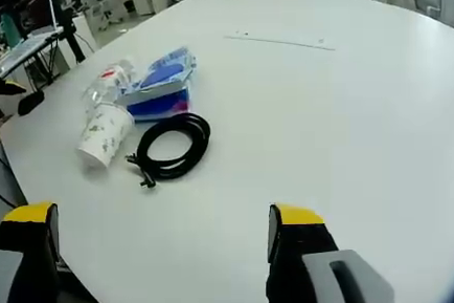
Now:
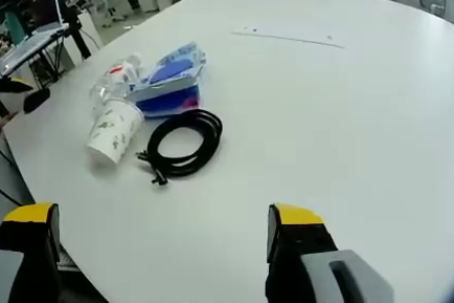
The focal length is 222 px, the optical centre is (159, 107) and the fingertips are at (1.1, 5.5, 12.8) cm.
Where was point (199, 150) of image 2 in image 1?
[187, 153]
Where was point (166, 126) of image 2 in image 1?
[156, 129]
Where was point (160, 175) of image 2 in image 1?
[149, 178]
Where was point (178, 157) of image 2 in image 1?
[167, 160]
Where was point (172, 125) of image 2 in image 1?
[161, 128]
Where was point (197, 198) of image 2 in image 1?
[187, 200]
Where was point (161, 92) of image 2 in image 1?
[151, 96]
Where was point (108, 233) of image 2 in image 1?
[99, 234]
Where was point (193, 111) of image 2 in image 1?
[182, 115]
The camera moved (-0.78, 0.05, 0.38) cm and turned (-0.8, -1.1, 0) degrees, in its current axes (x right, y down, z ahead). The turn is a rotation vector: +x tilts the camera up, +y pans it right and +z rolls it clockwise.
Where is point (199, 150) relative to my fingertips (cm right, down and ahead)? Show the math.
Same point in image 1: (187, 153)
Lens distortion: small
With the camera's turn undone = (187, 153) rotated by (0.8, 1.1, 0) degrees = (191, 150)
Disparity in x = 191 − 199 = -8 px, too small to triangulate
Depth ≈ 26.6 cm
Right of the camera = (x − centre x) × depth / focal length = (199 − 159) × 26.6 / 222 = 4.8 cm
Down from the camera = (y − centre y) × depth / focal length = (150 − 107) × 26.6 / 222 = 5.2 cm
Offset = (right, down, depth) − fingertips = (4.8, 5.2, 26.6) − (1.1, 5.5, 12.8) = (3.7, -0.3, 13.8) cm
If I closed now, would that point be between the fingertips? no
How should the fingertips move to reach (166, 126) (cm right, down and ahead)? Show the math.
Same point in image 1: (156, 129)
Lens distortion: small
With the camera's turn undone = (156, 129) rotated by (0.8, 1.1, 0) degrees = (160, 126)
Disparity in x = 160 − 166 = -6 px, too small to triangulate
Depth ≈ 32.7 cm
Right of the camera = (x − centre x) × depth / focal length = (166 − 159) × 32.7 / 222 = 1.0 cm
Down from the camera = (y − centre y) × depth / focal length = (126 − 107) × 32.7 / 222 = 2.8 cm
Offset = (right, down, depth) − fingertips = (1.0, 2.8, 32.7) − (1.1, 5.5, 12.8) = (-0.1, -2.7, 19.9) cm
If I closed now, would that point be between the fingertips? no
